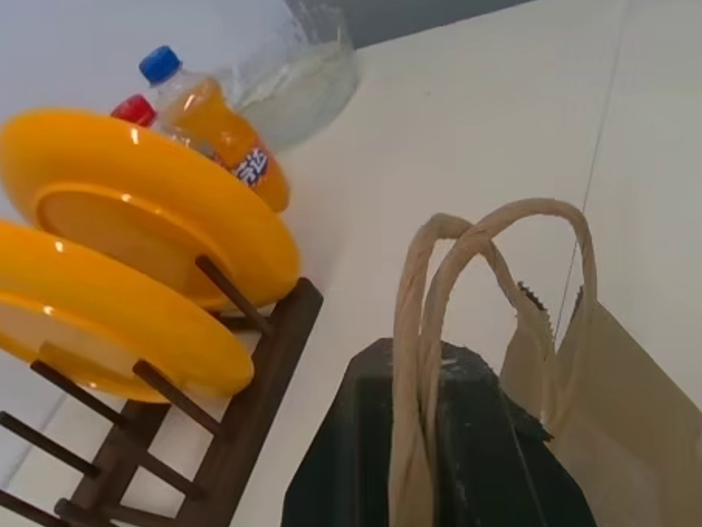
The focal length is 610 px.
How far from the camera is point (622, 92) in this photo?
1.370 feet

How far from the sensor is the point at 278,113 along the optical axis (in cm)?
57.7

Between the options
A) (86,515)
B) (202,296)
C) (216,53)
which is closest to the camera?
(86,515)

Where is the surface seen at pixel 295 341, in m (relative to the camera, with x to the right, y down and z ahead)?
(-0.036, 0.051, 0.389)

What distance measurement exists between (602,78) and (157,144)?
315mm

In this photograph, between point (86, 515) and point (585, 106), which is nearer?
point (86, 515)

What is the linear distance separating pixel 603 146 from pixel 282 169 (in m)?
0.29

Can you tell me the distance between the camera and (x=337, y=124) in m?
0.58

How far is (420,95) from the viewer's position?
21.51 inches

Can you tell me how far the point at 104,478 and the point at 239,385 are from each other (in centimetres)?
12.3

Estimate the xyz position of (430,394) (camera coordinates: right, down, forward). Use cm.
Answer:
(0.9, 1.5, 7.0)

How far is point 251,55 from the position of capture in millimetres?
688

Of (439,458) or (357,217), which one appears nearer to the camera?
(439,458)

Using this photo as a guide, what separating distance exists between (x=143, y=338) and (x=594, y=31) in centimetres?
41.1

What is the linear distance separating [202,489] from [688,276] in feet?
0.92

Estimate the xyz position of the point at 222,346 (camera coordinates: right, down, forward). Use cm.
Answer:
(-6.7, 4.3, 31.4)

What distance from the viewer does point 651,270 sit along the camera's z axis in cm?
30.6

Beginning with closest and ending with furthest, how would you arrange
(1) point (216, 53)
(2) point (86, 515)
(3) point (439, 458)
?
(3) point (439, 458), (2) point (86, 515), (1) point (216, 53)

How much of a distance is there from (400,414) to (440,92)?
1.630ft

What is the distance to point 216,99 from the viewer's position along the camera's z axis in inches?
18.20

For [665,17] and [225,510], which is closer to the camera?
[225,510]

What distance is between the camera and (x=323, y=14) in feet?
2.15

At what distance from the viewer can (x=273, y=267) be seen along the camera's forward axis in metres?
0.36
